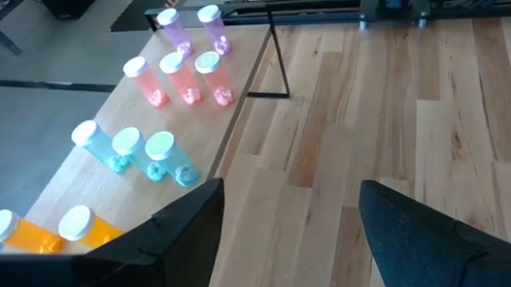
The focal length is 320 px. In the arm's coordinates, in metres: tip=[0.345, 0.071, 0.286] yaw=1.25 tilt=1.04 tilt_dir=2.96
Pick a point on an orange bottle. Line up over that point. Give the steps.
Orange bottle: at (9, 230)
Going straight down, the gripper lands: below the image
Gap right in the image ~ -0.254 m
Gap up in the image ~ 0.050 m
Image right, in the arm's axes = (cos(yaw), sin(yaw)) = (cos(1.25), sin(1.25)) = (0.315, 0.949)
Image up, in the arm's axes = (-sin(yaw), cos(yaw)) = (-0.949, 0.315)
Move = gap right * image right + gap up * image up = -0.254 * (0.315, 0.949) + 0.050 * (-0.949, 0.315) = (-0.127, -0.225) m
New position = tip + move = (0.345, 0.071) + (-0.127, -0.225) = (0.218, -0.154) m
Distance to move = sqrt((-0.127)**2 + (-0.225)**2) = 0.258 m
Lined up to begin with (within 0.02 m)? 0.258 >= 0.02, so no
